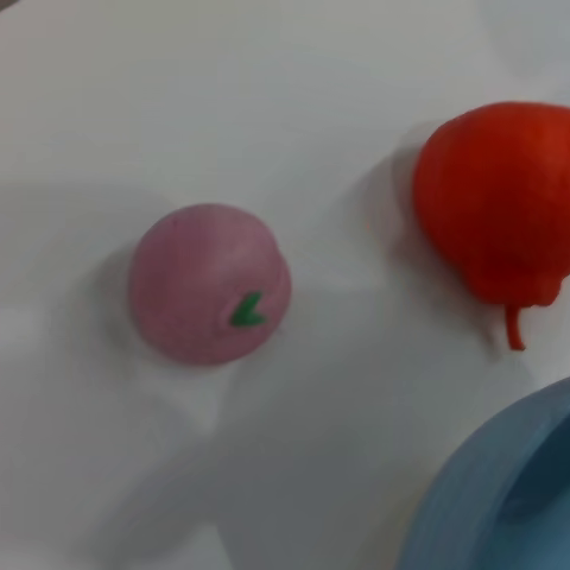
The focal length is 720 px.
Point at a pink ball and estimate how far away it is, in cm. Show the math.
Position in the image: (210, 278)
Edges: (130, 284), (290, 284)
Span in pixels = 290 − 130 = 160 px
Physical span ≈ 6.3 cm
Depth = focal length × physical span / span in pixels = 720 × 6.3 / 160 = 28.4 cm
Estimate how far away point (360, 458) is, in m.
0.296
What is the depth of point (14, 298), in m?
0.300
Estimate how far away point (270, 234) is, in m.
0.279
